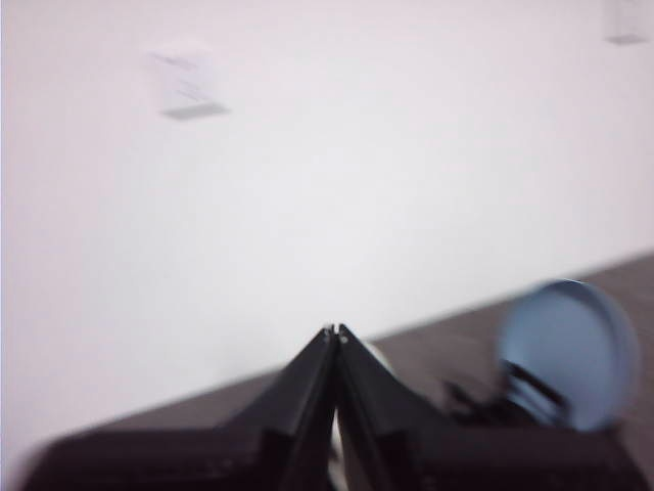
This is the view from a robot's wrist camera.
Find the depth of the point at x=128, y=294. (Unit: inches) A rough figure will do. 29
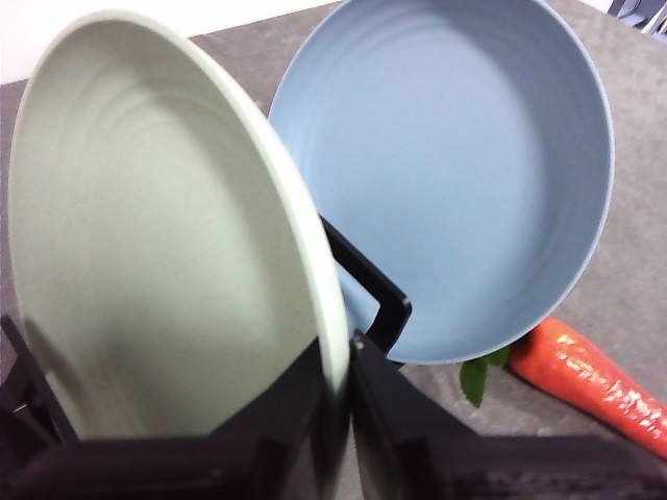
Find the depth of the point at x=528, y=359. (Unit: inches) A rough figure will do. 11
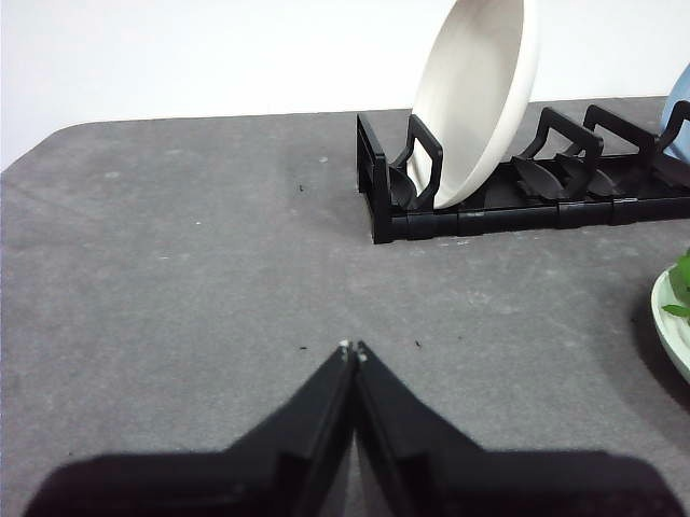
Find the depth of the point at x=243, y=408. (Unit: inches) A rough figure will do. 11
